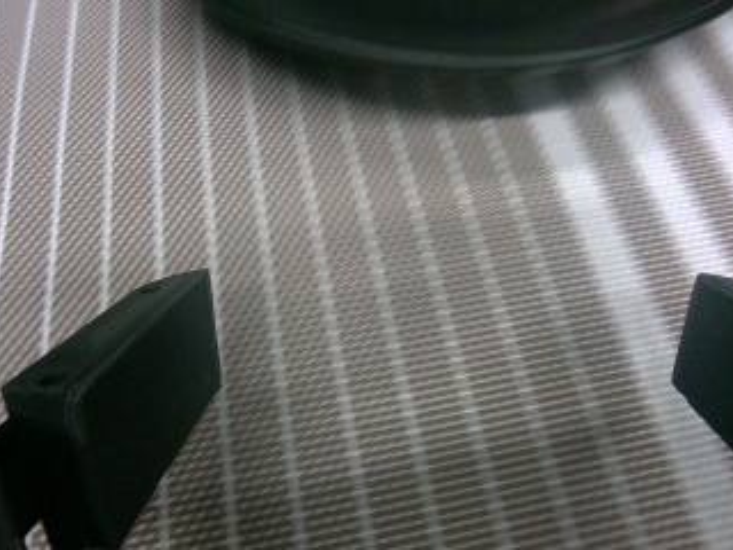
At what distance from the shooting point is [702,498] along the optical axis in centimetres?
9.3

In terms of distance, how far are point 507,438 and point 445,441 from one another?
0.042 ft

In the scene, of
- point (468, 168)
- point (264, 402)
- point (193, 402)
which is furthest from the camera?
point (468, 168)

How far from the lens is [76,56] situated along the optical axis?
153 millimetres

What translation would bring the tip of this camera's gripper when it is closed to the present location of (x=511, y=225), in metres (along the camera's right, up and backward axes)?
(0.018, 0.019, -0.010)

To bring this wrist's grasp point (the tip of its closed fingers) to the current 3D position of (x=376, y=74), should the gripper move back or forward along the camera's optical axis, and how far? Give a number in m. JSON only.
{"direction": "forward", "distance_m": 0.033}

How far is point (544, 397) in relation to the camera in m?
0.103

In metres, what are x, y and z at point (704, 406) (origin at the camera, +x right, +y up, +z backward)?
(0.058, -0.023, -0.081)

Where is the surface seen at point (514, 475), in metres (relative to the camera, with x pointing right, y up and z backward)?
(0.030, -0.040, -0.097)

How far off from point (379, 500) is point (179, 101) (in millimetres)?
118

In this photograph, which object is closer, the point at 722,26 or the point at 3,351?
the point at 3,351

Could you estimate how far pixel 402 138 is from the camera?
0.440 feet

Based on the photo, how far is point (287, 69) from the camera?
0.482ft

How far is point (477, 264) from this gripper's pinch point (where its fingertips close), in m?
0.014

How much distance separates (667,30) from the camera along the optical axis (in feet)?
0.369

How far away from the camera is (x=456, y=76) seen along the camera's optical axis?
0.142 meters

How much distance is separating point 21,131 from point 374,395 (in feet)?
0.397

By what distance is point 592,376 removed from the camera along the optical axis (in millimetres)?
105

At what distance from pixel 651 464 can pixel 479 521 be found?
0.037 metres

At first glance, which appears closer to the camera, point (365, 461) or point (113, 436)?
point (113, 436)

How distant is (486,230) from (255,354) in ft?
0.203

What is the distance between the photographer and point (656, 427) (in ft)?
0.326

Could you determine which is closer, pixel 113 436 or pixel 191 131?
pixel 113 436

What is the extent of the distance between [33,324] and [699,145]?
0.569 ft

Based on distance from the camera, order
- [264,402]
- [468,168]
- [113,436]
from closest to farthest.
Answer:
[113,436] → [264,402] → [468,168]

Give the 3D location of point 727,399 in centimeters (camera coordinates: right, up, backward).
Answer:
(5.8, -2.0, -7.6)

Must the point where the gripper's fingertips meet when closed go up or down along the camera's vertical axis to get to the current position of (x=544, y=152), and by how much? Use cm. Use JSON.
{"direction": "up", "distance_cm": 3.9}
